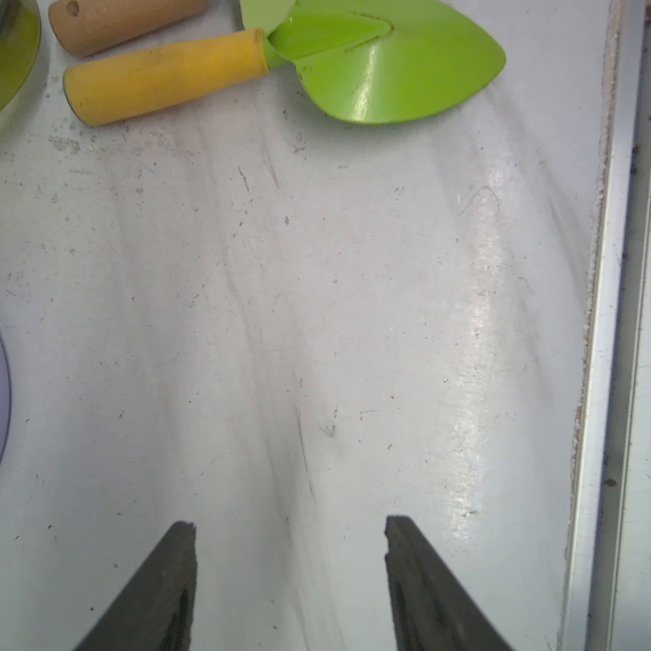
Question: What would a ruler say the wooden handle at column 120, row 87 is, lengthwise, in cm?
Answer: 9.2 cm

